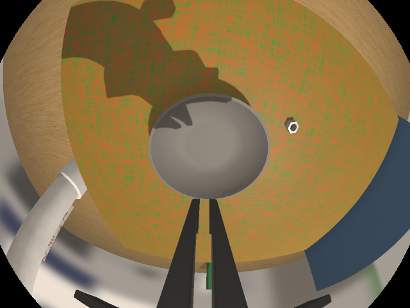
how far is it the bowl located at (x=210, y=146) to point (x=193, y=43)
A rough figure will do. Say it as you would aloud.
one hundred twenty-seven millimetres
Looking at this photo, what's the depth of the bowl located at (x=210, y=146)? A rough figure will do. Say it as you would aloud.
one hundred eighty millimetres
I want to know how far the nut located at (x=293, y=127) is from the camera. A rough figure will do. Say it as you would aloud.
one hundred sixty-four millimetres
